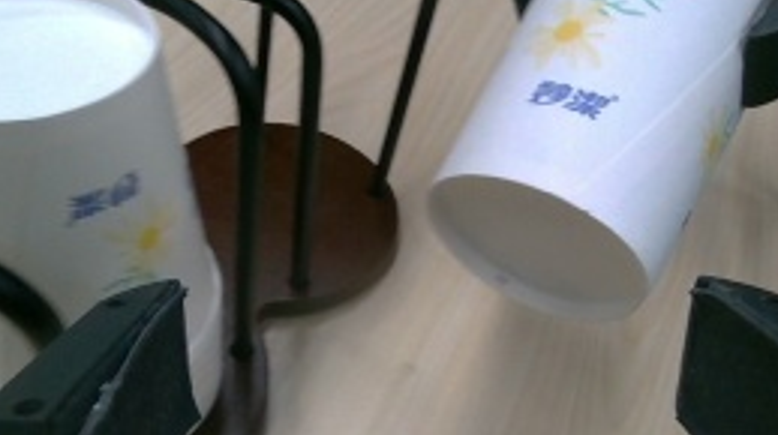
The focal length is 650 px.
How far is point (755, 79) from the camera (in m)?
0.145
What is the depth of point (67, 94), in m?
0.118
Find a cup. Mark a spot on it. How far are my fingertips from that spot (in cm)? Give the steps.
Where the fingertips would meet: pixel (428, 316), depth ≈ 11.4 cm
Cup: pixel (599, 127), depth ≈ 12.7 cm
Ahead = object depth − fingertip depth = 12.7 − 11.4 = 1.3 cm
Right of the fingertips ≈ 3.4 cm
Down from the fingertips ≈ -3.6 cm
Distance = √(ahead² + right² + down²) = √(1.3² + 3.4² + (-3.6)²) = 5.1 cm
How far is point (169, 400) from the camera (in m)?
0.090
